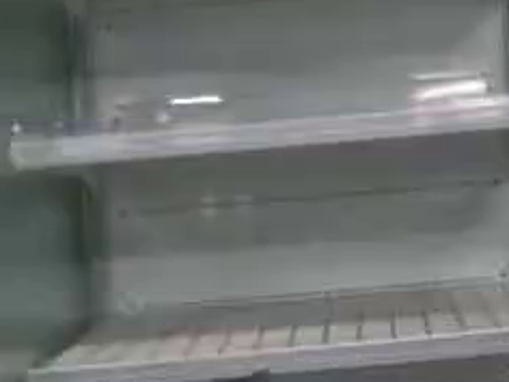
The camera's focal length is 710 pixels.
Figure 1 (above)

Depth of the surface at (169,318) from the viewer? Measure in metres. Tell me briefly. 1.46 meters.
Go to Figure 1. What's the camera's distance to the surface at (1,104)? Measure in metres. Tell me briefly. Roughly 1.25 meters from the viewpoint.
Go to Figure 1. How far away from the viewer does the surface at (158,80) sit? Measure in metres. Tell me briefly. 1.57 meters, roughly.
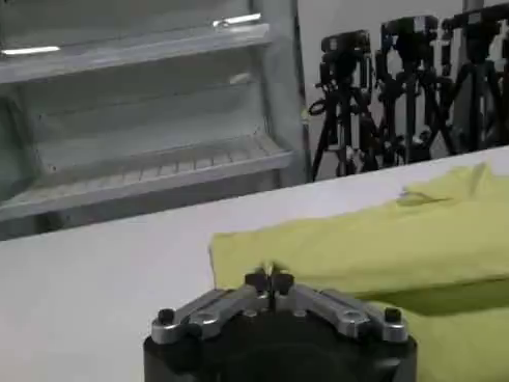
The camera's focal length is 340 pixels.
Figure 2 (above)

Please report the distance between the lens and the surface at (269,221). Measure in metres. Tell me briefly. 0.48 meters.
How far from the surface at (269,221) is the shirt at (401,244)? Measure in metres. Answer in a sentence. It's about 0.18 meters.
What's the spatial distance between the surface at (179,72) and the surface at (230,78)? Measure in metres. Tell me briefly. approx 0.19 meters
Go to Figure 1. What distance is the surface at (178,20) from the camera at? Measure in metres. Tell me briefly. Estimated at 1.56 meters.
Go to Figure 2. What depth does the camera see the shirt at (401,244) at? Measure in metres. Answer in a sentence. It's 0.37 meters away.
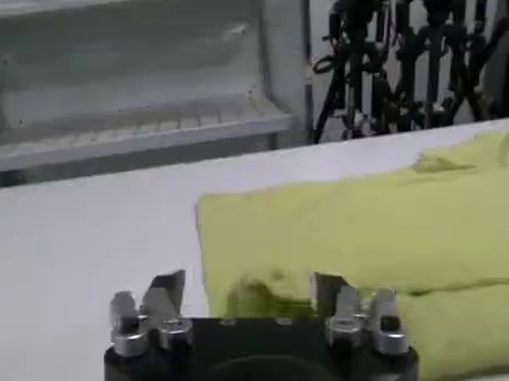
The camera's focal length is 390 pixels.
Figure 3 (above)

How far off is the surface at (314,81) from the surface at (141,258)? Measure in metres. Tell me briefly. About 1.25 meters apart.
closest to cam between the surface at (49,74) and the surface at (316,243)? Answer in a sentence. The surface at (316,243) is closer to the camera.
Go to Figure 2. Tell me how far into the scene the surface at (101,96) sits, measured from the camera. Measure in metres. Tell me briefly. 1.26 meters from the camera.
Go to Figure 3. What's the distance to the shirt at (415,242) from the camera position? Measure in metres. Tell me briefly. Looks like 0.34 meters.
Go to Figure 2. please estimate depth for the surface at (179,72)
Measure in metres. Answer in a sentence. The camera is 1.29 meters from the surface at (179,72).
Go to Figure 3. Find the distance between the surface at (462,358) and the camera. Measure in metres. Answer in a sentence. It's 0.23 meters away.
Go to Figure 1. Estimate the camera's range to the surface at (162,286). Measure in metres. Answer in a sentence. Its depth is about 1.55 meters.
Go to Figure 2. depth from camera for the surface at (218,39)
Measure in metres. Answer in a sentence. I'd estimate 0.96 meters.
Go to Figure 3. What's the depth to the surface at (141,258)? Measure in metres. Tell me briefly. Looks like 0.35 meters.
